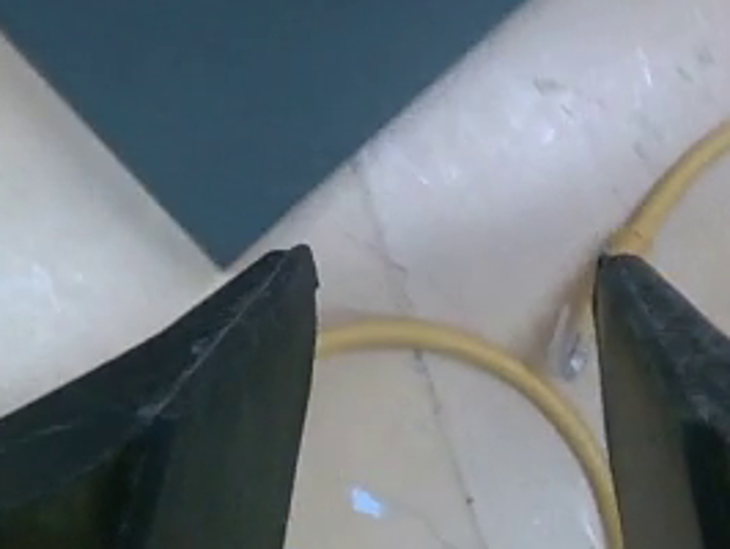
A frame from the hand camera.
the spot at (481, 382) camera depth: 0.272 meters.
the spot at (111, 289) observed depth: 0.260 meters.
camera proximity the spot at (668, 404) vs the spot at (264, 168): The spot at (668, 404).
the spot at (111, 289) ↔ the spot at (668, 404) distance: 0.188 meters.
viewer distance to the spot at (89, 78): 0.236 meters.
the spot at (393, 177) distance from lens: 0.270 meters.
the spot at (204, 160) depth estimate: 0.240 meters.
